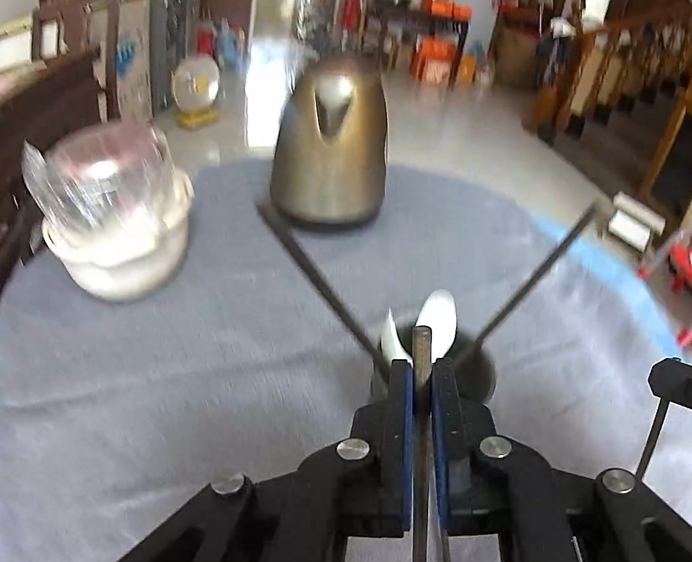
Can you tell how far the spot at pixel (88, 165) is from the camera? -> Around 297 mm.
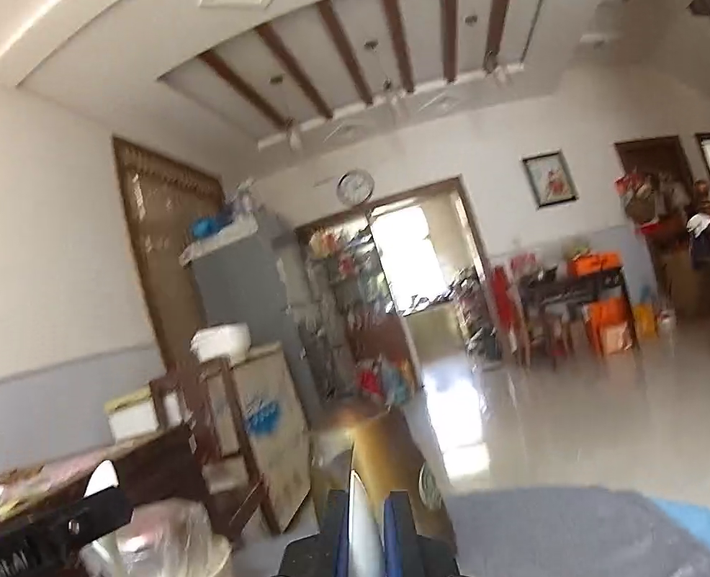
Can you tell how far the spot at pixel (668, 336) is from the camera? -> Around 3236 mm.
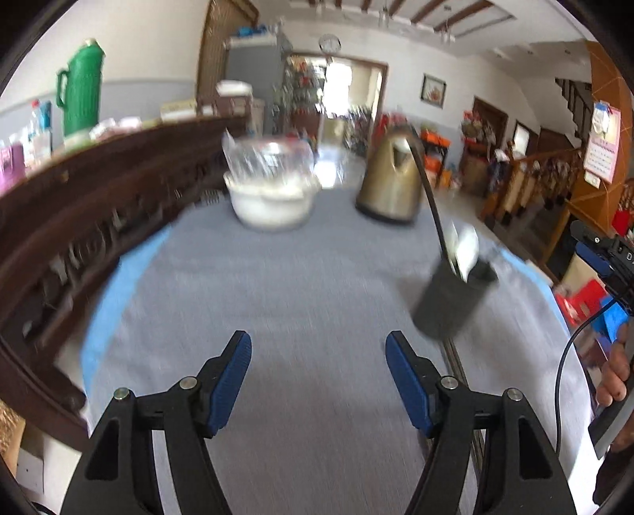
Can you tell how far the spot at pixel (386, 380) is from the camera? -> Around 236 mm.
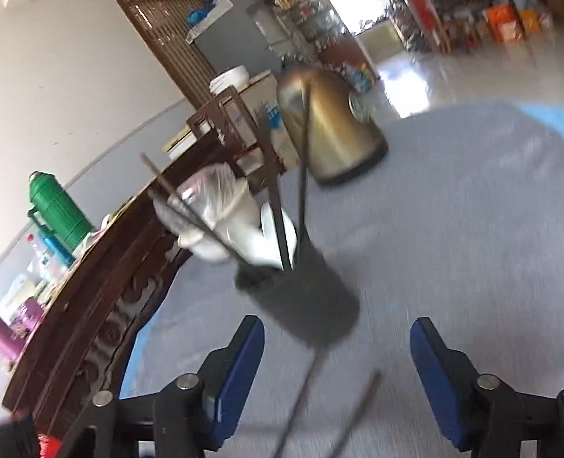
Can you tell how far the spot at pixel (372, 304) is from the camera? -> Around 277 mm.
